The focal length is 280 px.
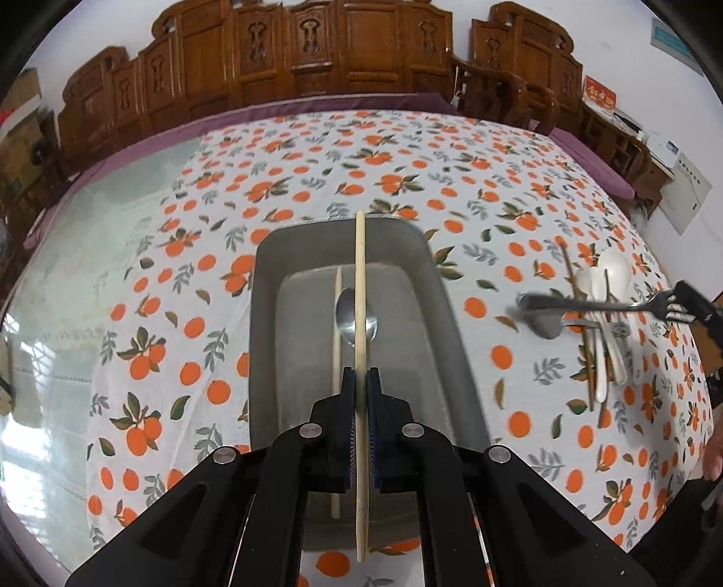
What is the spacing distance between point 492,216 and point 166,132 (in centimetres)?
131.4

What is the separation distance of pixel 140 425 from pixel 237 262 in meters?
0.179

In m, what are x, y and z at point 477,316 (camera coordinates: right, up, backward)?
(0.099, -0.008, -0.222)

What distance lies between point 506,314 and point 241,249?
261mm

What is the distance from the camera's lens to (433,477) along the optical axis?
0.197ft

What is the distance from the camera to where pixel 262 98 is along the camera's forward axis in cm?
85.6

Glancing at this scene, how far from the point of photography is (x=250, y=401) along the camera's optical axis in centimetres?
12.9

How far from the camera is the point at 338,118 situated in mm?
454

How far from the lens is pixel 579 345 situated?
0.207 m

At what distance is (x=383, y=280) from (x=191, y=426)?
197 millimetres

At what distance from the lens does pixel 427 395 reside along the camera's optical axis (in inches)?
7.32

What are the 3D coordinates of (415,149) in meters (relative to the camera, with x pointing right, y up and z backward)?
(0.086, 0.248, -0.381)

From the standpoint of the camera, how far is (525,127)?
25.75 inches

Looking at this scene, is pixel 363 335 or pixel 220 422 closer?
pixel 363 335

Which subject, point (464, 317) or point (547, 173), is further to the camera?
point (547, 173)

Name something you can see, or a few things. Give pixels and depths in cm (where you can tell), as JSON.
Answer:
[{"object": "pale wooden chopstick", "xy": [360, 270], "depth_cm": 14.7}, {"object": "glass table", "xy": [91, 270]}, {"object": "metal fork", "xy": [588, 307], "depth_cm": 20.0}, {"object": "metal spoon", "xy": [346, 311], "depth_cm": 20.2}, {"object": "grey metal tray", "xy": [267, 315], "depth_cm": 19.1}]

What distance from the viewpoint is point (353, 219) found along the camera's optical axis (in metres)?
0.205

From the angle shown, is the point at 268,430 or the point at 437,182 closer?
the point at 268,430
